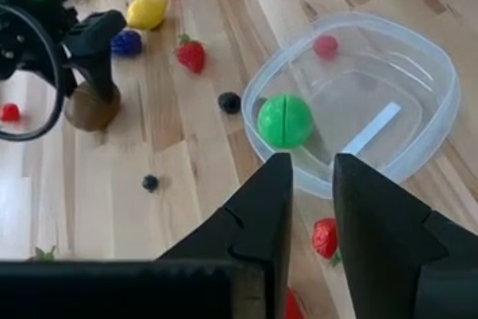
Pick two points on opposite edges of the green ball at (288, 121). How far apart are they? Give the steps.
Actual size ≈ 4.8 cm
Opposite edges: (258, 121), (312, 121)
Apparent size = 312 - 258 = 54 px
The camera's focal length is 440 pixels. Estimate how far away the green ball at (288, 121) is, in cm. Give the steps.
Depth = focal length · actual size / apparent size = 440 · 4.8 / 54 = 39.1 cm
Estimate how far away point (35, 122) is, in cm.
55.1
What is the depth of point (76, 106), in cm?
48.7
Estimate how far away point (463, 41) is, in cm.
42.6
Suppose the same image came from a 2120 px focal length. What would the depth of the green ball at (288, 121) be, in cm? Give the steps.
Depth = focal length · actual size / apparent size = 2120 · 4.8 / 54 = 188.4 cm
